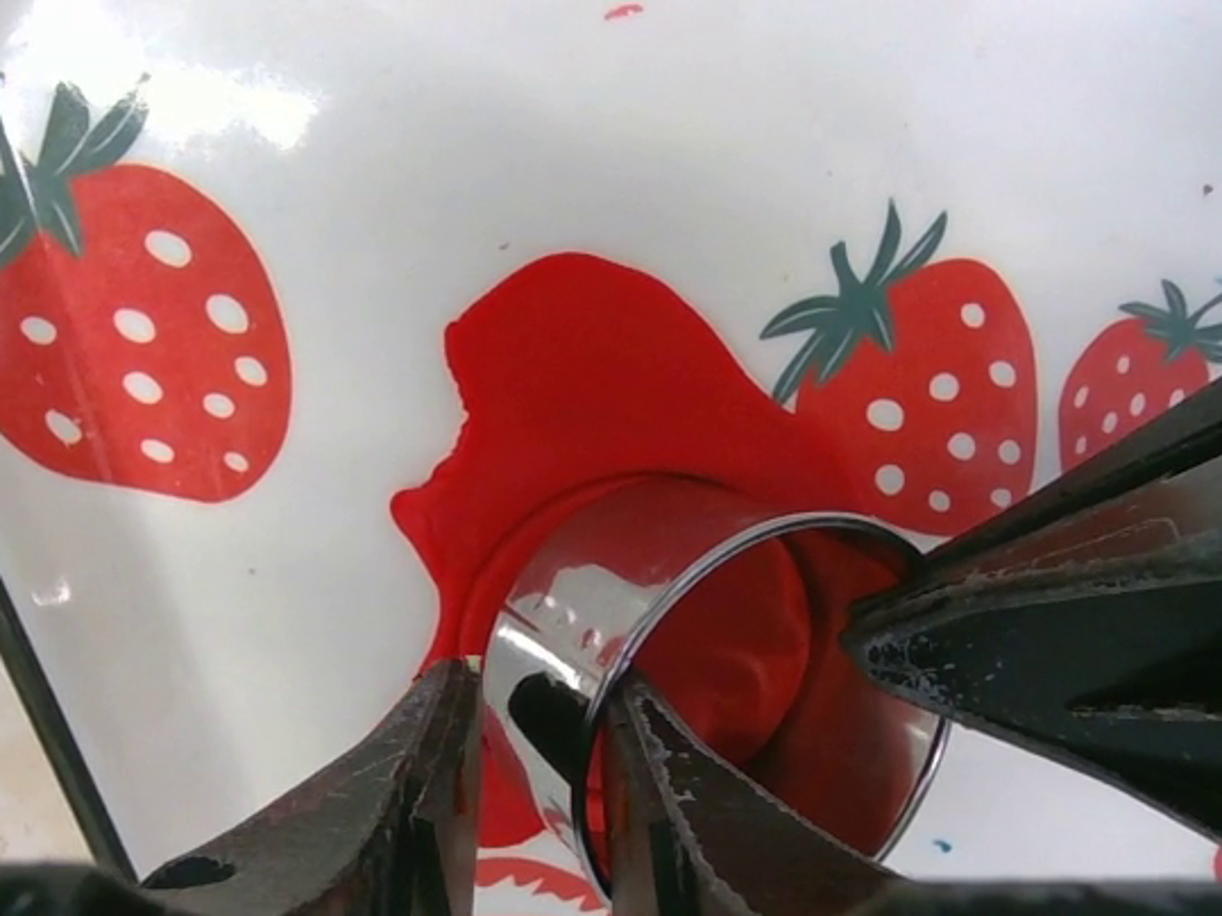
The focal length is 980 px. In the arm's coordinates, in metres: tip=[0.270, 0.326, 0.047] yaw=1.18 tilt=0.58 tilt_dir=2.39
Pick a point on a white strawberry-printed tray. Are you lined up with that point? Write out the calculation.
White strawberry-printed tray: pixel (282, 259)
Spot straight below the gripper: (534, 683)
Gap right in the picture ≈ -0.033 m
Gap up in the picture ≈ 0.060 m
Picture right, in the arm's axes = (cos(yaw), sin(yaw)) = (cos(1.18), sin(1.18)) = (0.381, 0.925)
Picture up, in the arm's axes = (-sin(yaw), cos(yaw)) = (-0.925, 0.381)
Move = gap right × picture right + gap up × picture up = -0.033 × (0.381, 0.925) + 0.060 × (-0.925, 0.381) = (-0.068, -0.008) m
New position = tip + move = (0.270, 0.326) + (-0.068, -0.008) = (0.202, 0.318) m
Length of the move = √((-0.068)² + (-0.008)²) = 0.068 m
Lined up (within 0.02 m)? 0.068 ≥ 0.02, so no
